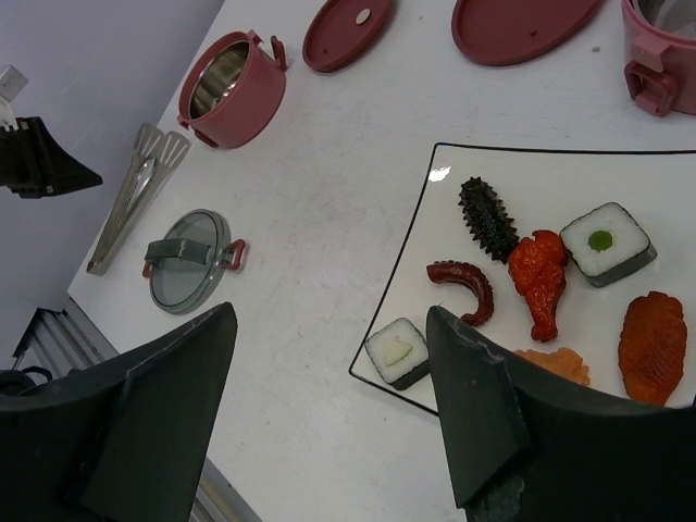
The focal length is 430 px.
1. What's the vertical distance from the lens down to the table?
31.6 cm.
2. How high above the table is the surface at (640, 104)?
0.0 cm.
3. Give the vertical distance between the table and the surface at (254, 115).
2.4 cm.
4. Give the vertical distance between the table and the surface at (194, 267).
1.5 cm.
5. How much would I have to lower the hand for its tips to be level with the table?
20.1 cm.
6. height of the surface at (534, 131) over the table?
0.0 cm.
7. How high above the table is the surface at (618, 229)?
3.0 cm.
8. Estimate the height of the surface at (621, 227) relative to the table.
3.1 cm.
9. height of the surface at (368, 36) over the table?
1.6 cm.
